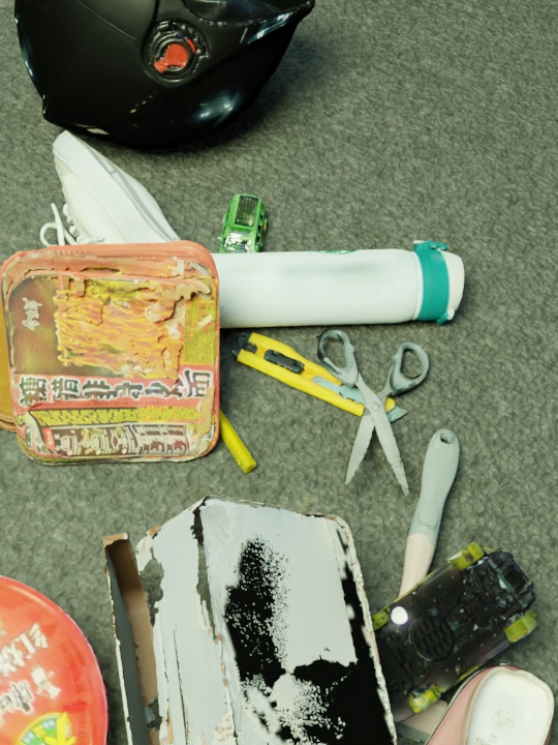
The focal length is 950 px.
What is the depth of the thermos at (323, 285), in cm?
82.5
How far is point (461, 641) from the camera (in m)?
0.623
